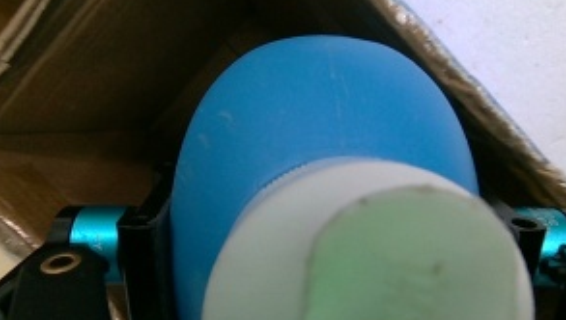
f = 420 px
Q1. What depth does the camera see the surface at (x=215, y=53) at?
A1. 9.7 inches

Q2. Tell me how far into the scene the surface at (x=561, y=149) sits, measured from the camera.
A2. 9.7 inches

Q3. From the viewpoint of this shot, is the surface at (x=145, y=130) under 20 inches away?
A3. Yes

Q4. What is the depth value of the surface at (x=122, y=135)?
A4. 8.8 inches

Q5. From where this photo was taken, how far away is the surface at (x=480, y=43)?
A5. 9.6 inches

